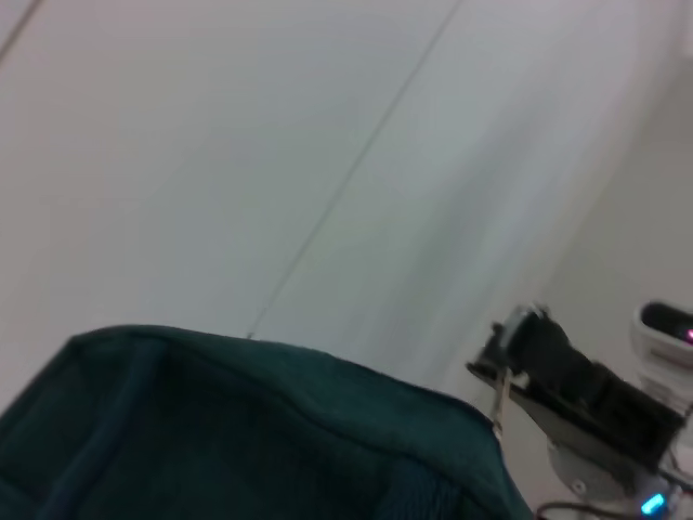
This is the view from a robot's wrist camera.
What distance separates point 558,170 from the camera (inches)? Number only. 49.0
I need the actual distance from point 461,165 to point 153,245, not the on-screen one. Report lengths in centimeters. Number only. 50.2
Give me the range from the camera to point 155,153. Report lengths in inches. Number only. 18.4
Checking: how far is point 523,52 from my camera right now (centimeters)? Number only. 87.6
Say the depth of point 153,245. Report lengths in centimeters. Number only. 50.6
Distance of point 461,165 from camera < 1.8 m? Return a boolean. true
